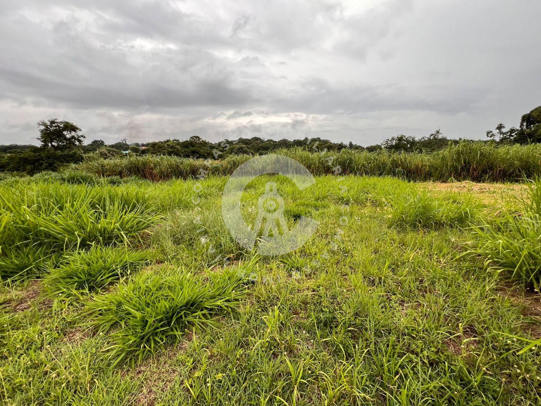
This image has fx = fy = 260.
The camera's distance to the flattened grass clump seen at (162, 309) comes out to 196 centimeters.
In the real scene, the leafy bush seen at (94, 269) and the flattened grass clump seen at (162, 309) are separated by 96 centimeters, point to point.
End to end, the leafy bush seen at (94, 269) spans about 105 centimeters.
